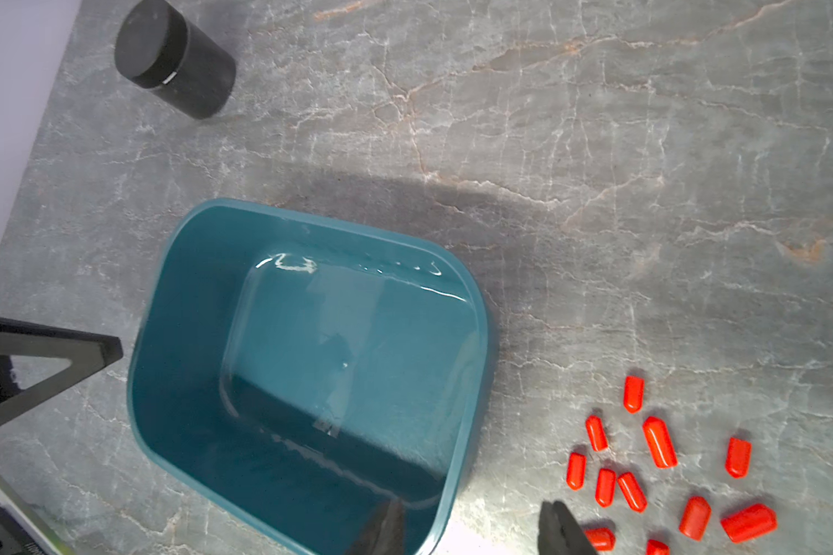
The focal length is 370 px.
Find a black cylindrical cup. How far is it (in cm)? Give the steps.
Pixel: (167, 56)
Edges: (150, 90), (200, 30)
Size in the image = √((200 − 150)² + (90 − 30)²) = 78 px
True size ≈ 6.5 cm
Depth = focal length × true size ÷ size in the image = 370 × 6.5 ÷ 78 = 30.8 cm
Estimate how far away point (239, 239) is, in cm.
27.7
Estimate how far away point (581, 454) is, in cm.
21.6
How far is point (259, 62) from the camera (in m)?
0.341
